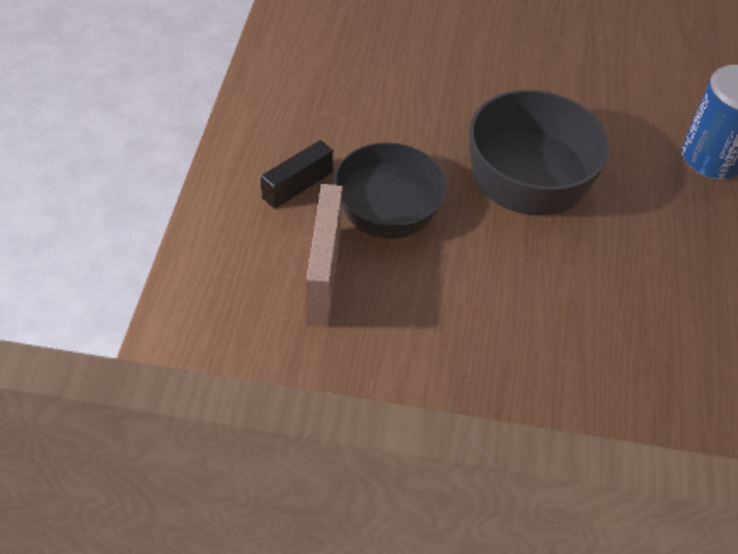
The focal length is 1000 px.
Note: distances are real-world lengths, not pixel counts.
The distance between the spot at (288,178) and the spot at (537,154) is 28 cm.
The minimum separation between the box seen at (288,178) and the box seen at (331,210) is 5 cm.
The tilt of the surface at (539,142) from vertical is 89°.
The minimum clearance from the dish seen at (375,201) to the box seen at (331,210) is 1 cm.
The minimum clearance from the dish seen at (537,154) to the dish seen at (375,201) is 4 cm.
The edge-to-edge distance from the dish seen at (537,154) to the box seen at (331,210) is 15 cm.
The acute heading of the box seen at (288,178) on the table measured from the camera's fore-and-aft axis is 43°.
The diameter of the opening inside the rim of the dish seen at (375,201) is 11 cm.
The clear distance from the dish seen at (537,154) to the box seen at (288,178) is 14 cm.
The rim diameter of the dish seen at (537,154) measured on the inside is 14 cm.
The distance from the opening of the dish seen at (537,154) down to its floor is 5 cm.
